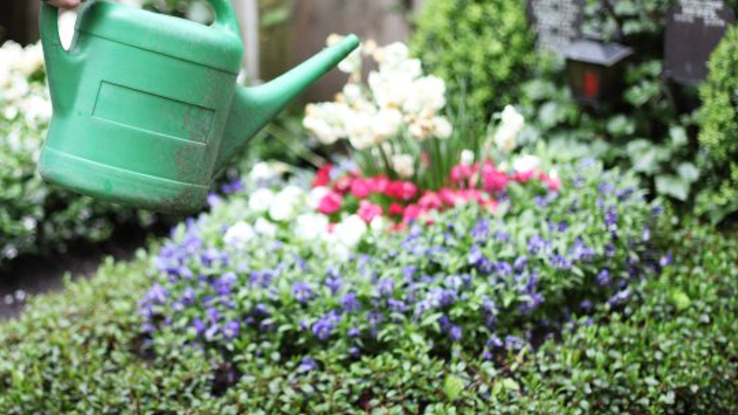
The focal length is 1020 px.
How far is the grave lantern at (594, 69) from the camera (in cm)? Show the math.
Edge pixels: (598, 40), (598, 108)
Actual size: about 23.0 cm
Size in the image = 108 - 40 = 68 px
Depth = focal length * actual size / size in the image = 1020 * 23.0 / 68 = 345.0 cm
